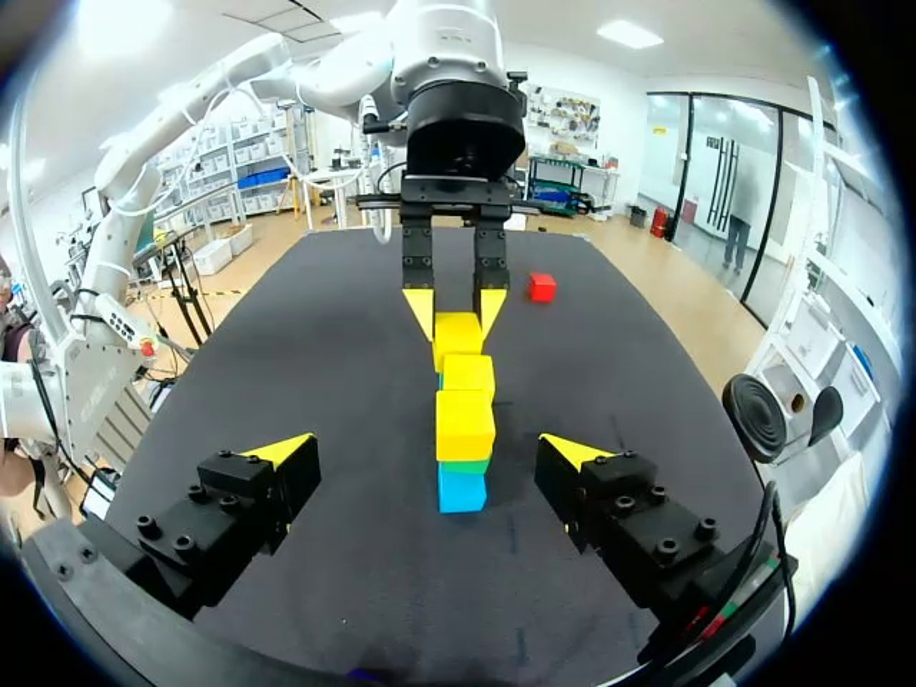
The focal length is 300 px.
line length the small red cube at x=541, y=286 to the yellow cube at x=465, y=428: 30.6 centimetres
measured depth of the small red cube at x=541, y=286: 40.2 centimetres
the yellow cube at x=465, y=428 width across: 2.9 centimetres
